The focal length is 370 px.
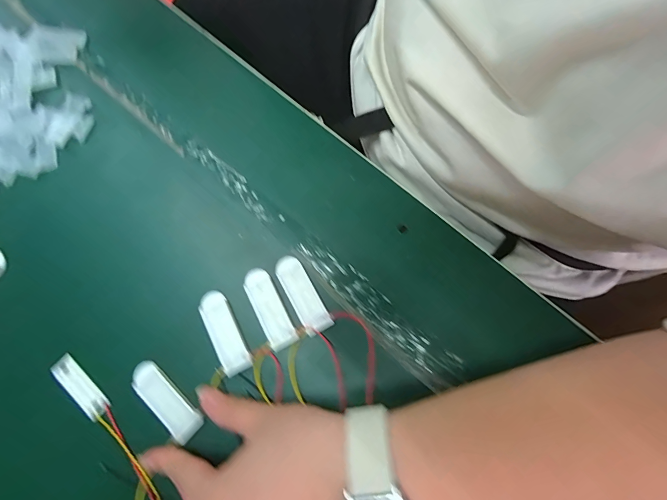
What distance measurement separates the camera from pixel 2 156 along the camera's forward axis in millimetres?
310

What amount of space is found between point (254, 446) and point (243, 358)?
0.211 ft

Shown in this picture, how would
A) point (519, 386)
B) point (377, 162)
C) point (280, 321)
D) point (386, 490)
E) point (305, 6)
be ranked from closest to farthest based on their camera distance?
point (386, 490)
point (519, 386)
point (280, 321)
point (377, 162)
point (305, 6)

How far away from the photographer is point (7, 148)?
31.1 centimetres

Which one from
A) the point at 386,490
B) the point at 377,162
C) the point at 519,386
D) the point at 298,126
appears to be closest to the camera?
the point at 386,490

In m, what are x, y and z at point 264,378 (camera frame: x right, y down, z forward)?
(-0.049, 0.091, 0.260)

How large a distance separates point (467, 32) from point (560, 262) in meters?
0.229

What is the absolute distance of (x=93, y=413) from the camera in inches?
10.26

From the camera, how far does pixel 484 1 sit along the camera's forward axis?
0.687 feet

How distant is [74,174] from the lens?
0.313 m

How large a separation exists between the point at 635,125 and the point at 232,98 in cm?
28.2

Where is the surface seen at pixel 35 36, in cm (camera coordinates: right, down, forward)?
(-27.2, -19.5, 33.7)

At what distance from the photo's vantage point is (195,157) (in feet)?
1.011

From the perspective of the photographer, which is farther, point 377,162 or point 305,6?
point 305,6

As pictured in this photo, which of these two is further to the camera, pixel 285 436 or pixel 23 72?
pixel 23 72

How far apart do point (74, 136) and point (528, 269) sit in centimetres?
42.1

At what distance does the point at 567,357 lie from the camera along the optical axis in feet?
0.722

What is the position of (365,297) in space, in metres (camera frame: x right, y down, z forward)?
(0.023, 0.035, 0.270)

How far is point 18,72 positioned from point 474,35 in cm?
38.5

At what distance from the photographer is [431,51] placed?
254mm

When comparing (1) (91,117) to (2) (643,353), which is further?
(1) (91,117)

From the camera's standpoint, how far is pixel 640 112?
0.158 m

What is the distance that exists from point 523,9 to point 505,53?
0.022 meters
